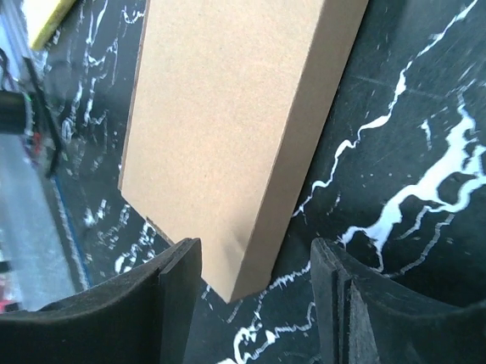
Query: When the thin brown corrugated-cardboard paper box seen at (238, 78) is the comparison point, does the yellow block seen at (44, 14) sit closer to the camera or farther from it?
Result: Farther.
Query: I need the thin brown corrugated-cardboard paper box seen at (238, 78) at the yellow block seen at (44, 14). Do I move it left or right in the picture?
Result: Left.
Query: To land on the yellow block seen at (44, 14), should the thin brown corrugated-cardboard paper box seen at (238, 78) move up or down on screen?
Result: Up.
